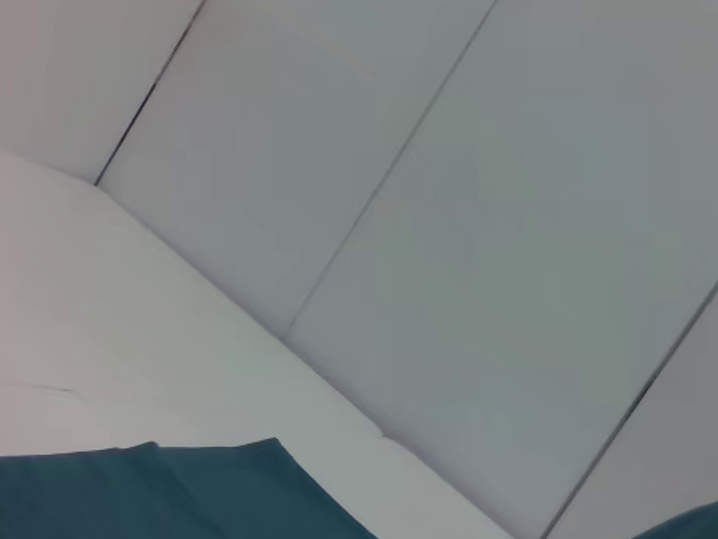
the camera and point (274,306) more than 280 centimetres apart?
no

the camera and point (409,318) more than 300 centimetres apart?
no

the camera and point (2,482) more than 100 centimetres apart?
no

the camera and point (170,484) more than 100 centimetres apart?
no

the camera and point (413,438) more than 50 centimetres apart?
yes

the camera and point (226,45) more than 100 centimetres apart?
yes

